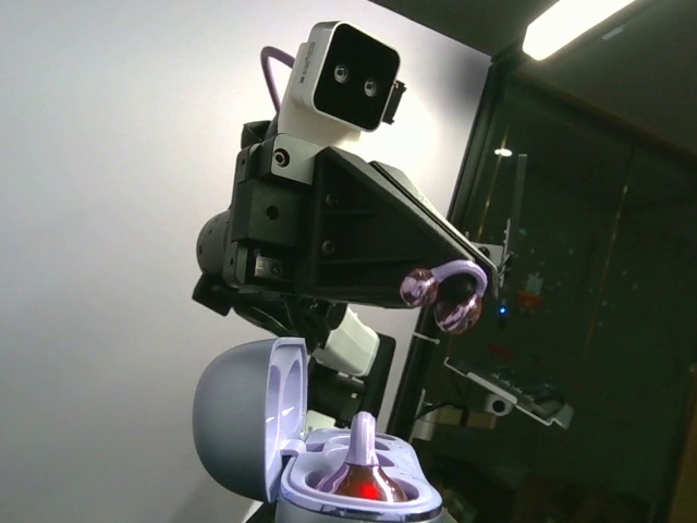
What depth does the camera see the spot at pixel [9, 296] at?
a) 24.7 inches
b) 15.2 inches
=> a) 24.7 inches
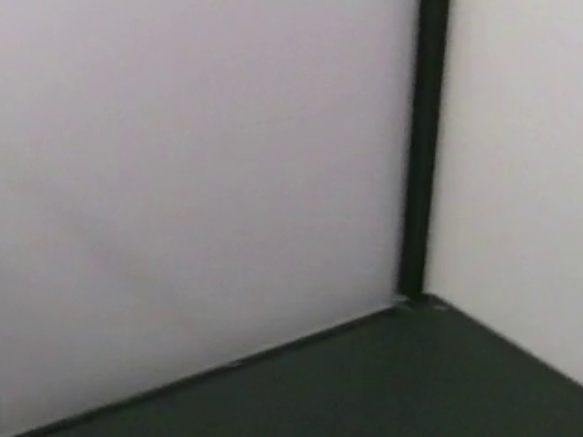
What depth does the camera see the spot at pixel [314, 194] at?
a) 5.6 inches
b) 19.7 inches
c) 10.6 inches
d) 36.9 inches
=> d) 36.9 inches
